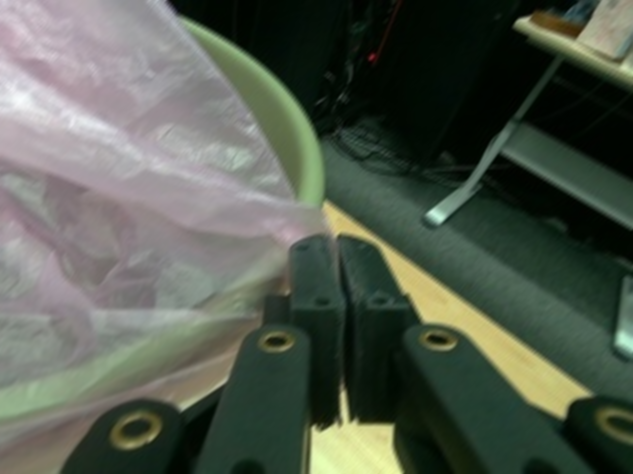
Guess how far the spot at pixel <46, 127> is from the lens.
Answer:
Approximately 0.144 metres.
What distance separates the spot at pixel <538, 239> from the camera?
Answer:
Approximately 1.827 metres.
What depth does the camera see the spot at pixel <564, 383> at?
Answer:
Approximately 0.393 metres.
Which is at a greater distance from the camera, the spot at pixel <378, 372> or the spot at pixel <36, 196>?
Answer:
The spot at pixel <36, 196>.
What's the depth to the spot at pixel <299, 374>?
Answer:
Approximately 0.060 metres.
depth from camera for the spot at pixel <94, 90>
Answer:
Approximately 0.168 metres.
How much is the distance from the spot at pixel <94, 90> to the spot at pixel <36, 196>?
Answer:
Approximately 0.051 metres.
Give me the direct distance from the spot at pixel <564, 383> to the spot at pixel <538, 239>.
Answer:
Approximately 1.600 metres.
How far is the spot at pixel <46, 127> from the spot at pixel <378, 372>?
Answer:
Approximately 0.140 metres.
